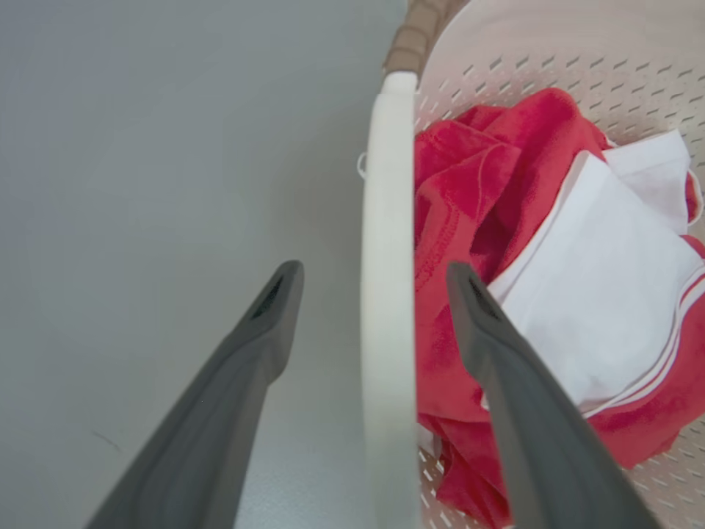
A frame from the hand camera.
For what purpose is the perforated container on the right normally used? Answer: Holding laundry or other household items
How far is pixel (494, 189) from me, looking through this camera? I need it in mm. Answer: 136
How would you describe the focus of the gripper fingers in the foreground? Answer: Somewhat blurry
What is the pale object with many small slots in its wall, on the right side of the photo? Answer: It is a plastic basket.
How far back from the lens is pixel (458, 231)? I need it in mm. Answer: 129
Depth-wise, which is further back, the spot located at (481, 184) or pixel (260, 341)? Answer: spot located at (481, 184)
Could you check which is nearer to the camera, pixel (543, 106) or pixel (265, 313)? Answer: pixel (265, 313)
